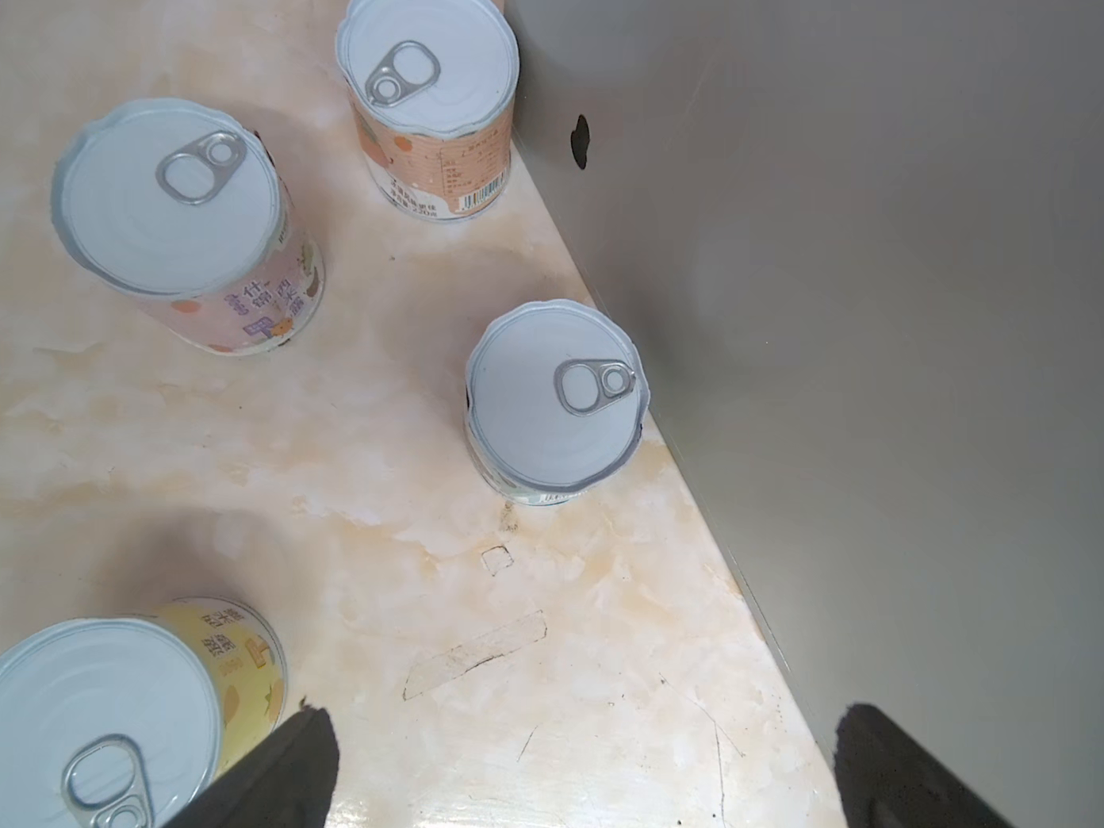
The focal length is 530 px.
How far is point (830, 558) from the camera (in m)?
0.190
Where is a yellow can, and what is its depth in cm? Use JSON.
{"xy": [231, 638], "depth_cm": 19.9}
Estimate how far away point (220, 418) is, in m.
0.241
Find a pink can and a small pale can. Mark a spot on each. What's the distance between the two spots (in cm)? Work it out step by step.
Pink can: pixel (178, 218), depth ≈ 19.5 cm
Small pale can: pixel (426, 47), depth ≈ 22.5 cm
Difference in the image plane ≈ 11.4 cm
Depth difference = 22.5 − 19.5 = 3.0 cm
Straight-line distance = √(difference in the image plane² + depth difference²) = √(11.4² + 3.0²) = 11.8 cm
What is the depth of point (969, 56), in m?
0.091
